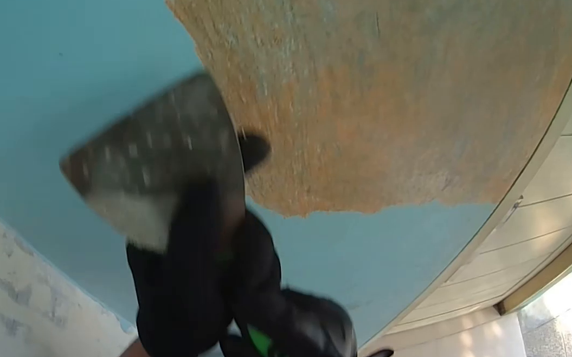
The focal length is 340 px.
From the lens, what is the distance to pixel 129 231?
0.18 m

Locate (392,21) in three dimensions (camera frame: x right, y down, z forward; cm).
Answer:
(7.2, -9.8, 18.8)

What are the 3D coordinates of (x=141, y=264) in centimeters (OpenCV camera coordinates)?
(-8.5, 5.2, 18.2)

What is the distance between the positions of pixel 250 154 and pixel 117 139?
7.5cm

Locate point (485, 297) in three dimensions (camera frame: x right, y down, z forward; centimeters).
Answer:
(99.9, 52.9, 132.5)

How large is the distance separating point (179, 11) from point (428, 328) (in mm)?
1538

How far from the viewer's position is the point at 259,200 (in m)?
0.30

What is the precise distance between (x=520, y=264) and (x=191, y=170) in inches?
60.39

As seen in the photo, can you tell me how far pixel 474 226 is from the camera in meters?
0.43

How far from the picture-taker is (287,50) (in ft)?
0.64

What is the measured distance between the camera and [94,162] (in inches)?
6.36

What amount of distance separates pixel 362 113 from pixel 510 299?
1.71 meters

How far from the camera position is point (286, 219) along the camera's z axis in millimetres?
338

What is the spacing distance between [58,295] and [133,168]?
0.32m

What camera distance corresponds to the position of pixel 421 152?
0.947ft

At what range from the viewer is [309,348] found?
0.631 feet

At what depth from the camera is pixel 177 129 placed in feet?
0.56
